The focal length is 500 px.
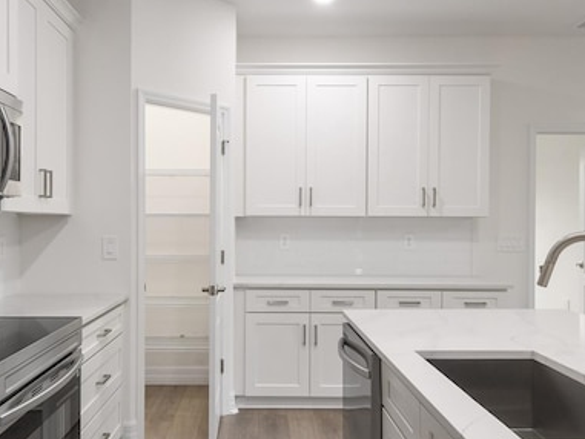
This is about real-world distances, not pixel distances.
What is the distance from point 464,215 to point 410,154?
62cm

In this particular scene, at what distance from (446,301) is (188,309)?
1.99 metres

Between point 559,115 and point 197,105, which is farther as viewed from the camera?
point 559,115

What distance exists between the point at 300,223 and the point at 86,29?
6.99 ft

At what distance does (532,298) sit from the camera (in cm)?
421

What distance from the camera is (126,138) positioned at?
2.86m

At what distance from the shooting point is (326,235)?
4.13 metres

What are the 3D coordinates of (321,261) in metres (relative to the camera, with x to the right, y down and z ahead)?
(0.23, 0.35, 4.13)

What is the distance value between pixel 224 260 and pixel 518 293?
97.5 inches

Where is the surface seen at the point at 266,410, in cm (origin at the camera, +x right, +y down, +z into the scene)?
(-19, 134, 353)

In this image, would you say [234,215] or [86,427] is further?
[234,215]

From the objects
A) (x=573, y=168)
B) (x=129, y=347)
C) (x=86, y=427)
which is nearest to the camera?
(x=86, y=427)

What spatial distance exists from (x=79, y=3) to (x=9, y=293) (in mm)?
1734

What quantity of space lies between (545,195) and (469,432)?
539 centimetres

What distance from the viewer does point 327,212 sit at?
3.84 m

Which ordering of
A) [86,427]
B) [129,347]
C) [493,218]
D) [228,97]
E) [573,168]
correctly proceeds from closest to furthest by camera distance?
1. [86,427]
2. [129,347]
3. [228,97]
4. [493,218]
5. [573,168]

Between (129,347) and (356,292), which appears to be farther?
(356,292)

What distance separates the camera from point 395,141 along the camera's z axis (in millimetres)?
3852

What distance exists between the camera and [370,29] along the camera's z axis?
4009 millimetres

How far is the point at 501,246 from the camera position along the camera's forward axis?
166 inches

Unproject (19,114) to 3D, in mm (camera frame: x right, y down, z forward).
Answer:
(-1120, -431, 1951)

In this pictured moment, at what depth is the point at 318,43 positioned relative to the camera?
13.5 feet

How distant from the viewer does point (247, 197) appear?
3781 mm
